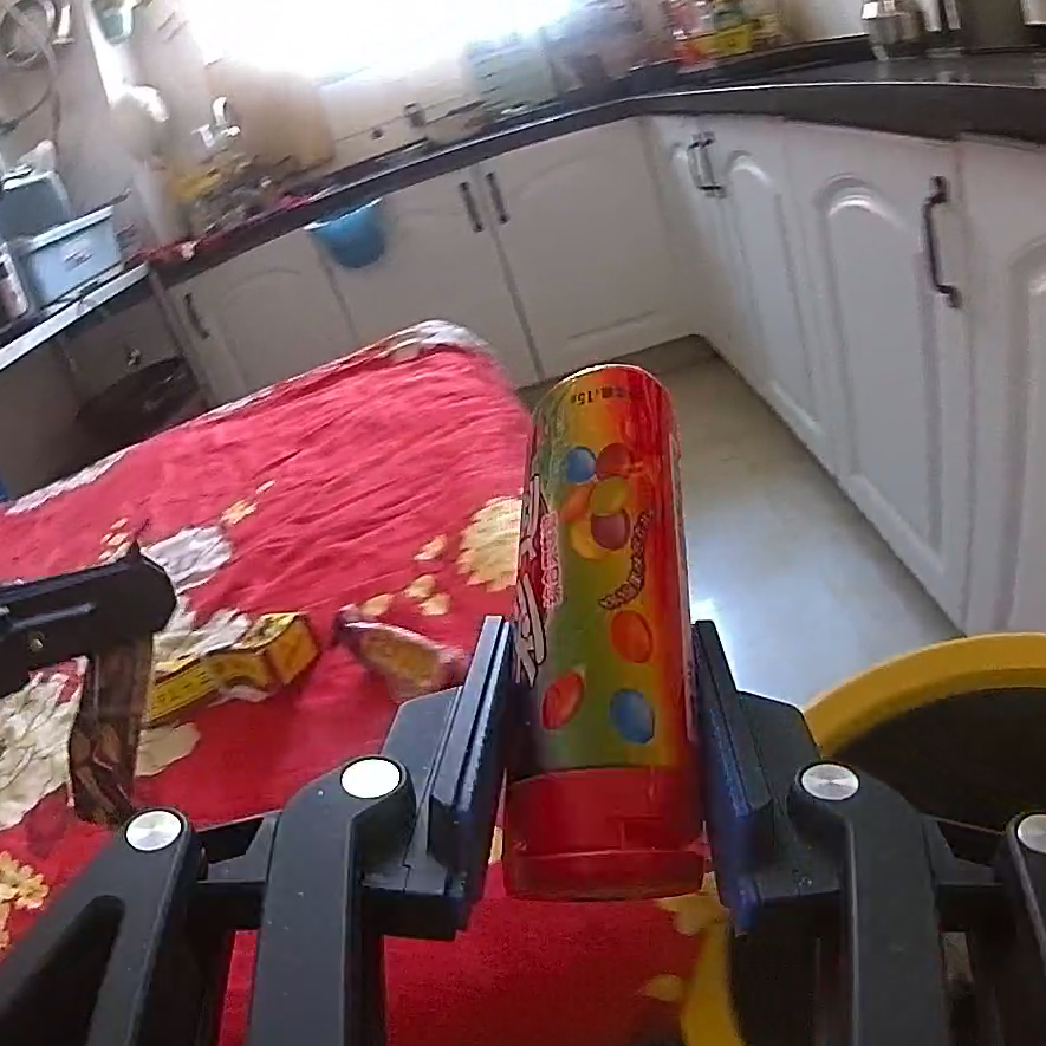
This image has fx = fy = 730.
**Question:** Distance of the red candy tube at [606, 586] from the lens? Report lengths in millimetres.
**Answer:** Roughly 106 mm from the viewpoint.

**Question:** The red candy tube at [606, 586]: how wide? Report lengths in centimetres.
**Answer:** 2.7 cm wide.

